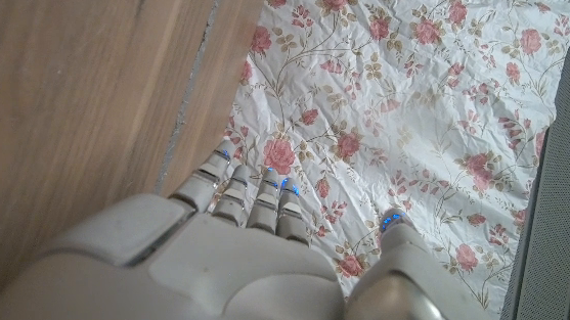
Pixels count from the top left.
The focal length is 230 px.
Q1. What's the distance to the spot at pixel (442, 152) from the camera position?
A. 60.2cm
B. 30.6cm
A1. A

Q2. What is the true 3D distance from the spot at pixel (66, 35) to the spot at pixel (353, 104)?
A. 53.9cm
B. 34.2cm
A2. A

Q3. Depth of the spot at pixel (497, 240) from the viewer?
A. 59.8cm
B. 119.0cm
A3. A

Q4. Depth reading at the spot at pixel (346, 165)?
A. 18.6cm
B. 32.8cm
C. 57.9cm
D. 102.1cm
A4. C

